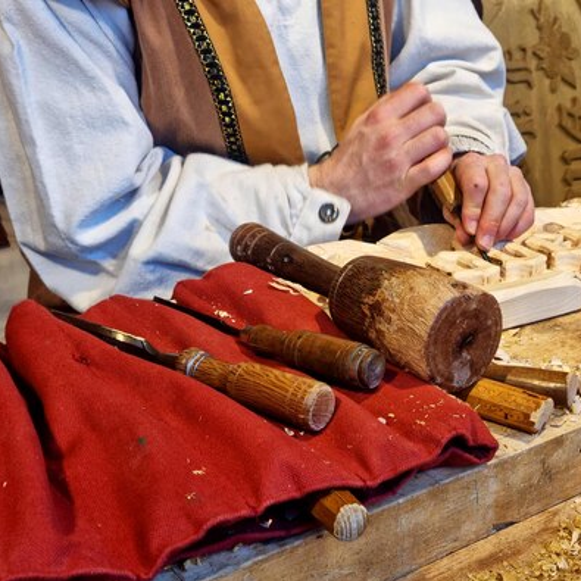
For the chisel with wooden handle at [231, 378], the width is 0.026m.
